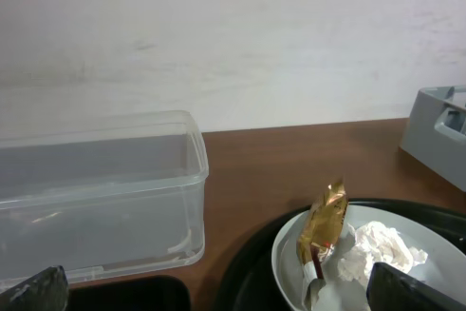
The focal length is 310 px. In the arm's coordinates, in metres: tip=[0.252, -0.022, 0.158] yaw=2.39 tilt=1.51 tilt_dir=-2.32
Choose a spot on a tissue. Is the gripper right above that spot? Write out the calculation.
Tissue: pixel (382, 252)
Going straight down, the gripper lands: below the image
Gap right in the image ≈ 0.156 m
Gap up in the image ≈ 0.155 m
Image right, in the arm's axes = (cos(yaw), sin(yaw)) = (cos(2.39), sin(2.39)) = (-0.731, 0.683)
Image up, in the arm's axes = (-sin(yaw), cos(yaw)) = (-0.683, -0.731)
Move = gap right × image right + gap up × image up = 0.156 × (-0.731, 0.683) + 0.155 × (-0.683, -0.731) = (-0.220, -0.007) m
Goal = tip + move = (0.252, -0.022) + (-0.220, -0.007) = (0.032, -0.029) m
Length of the move = √((-0.220)² + (-0.007)²) = 0.220 m
Lined up (within 0.02 m)? 0.220 ≥ 0.02, so no
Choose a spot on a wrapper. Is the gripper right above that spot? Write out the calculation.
Wrapper: pixel (325, 223)
Going straight down, the gripper lands: below the image
Gap right in the image ≈ 0.107 m
Gap up in the image ≈ 0.187 m
Image right, in the arm's axes = (cos(yaw), sin(yaw)) = (cos(2.39), sin(2.39)) = (-0.731, 0.683)
Image up, in the arm's axes = (-sin(yaw), cos(yaw)) = (-0.683, -0.731)
Move = gap right × image right + gap up × image up = 0.107 × (-0.731, 0.683) + 0.187 × (-0.683, -0.731) = (-0.206, -0.064) m
Goal = tip + move = (0.252, -0.022) + (-0.206, -0.064) = (0.046, -0.086) m
Length of the move = √((-0.206)² + (-0.064)²) = 0.216 m
Lined up (within 0.02 m)? 0.216 ≥ 0.02, so no
